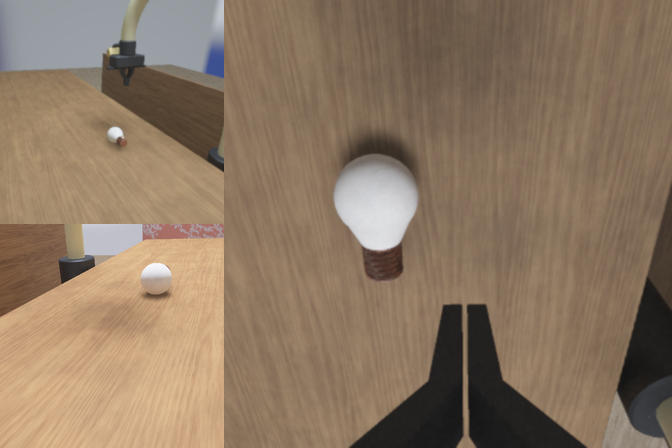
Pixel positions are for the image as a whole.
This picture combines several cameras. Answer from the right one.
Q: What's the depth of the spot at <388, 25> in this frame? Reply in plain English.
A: Its depth is about 0.230 meters.
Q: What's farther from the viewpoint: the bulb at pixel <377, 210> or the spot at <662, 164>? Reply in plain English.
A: That would be the spot at <662, 164>.
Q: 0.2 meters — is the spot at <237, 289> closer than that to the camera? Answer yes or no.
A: No
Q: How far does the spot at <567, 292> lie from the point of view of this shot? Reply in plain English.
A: Roughly 0.322 meters.
